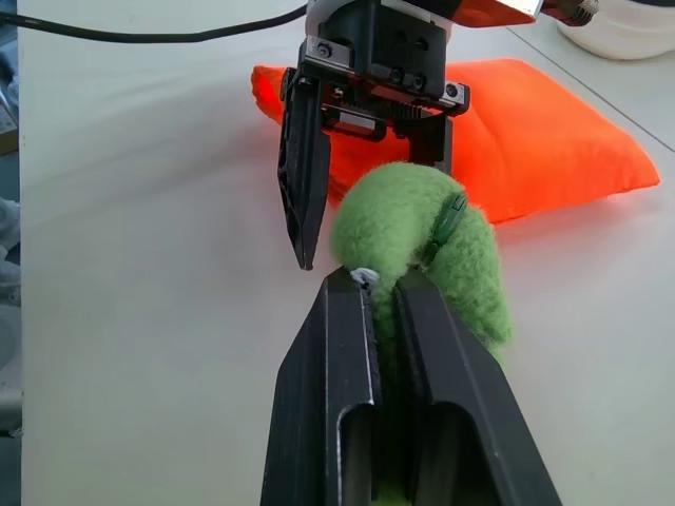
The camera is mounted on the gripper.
depth from camera for pixel (61, 211)
Report lengths in inches.
Answer: 8.5
I need the actual distance from pixel (448, 288) to pixel (352, 15), not the on-screen one. Report lengths in inches.
Answer: 4.5
Where along the depth axis is pixel (448, 288), counting from the camera, in inches?
Answer: 3.8
